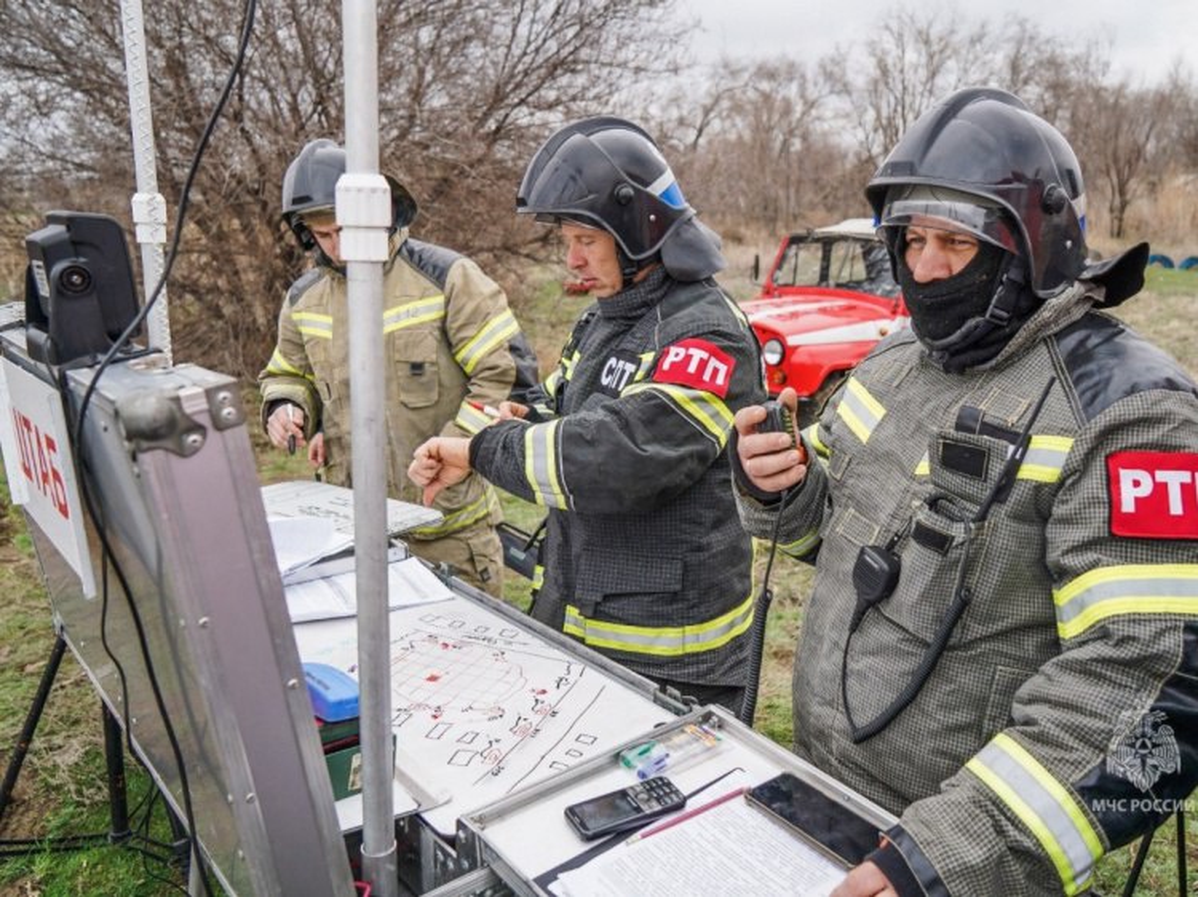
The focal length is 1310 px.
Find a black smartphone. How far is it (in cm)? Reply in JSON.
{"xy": [817, 817], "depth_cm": 127.3}
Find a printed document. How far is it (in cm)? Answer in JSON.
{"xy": [711, 859], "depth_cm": 123.2}
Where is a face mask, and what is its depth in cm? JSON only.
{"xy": [951, 296], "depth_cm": 138.5}
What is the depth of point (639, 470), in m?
1.646
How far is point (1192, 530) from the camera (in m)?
1.177
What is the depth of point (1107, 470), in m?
1.210
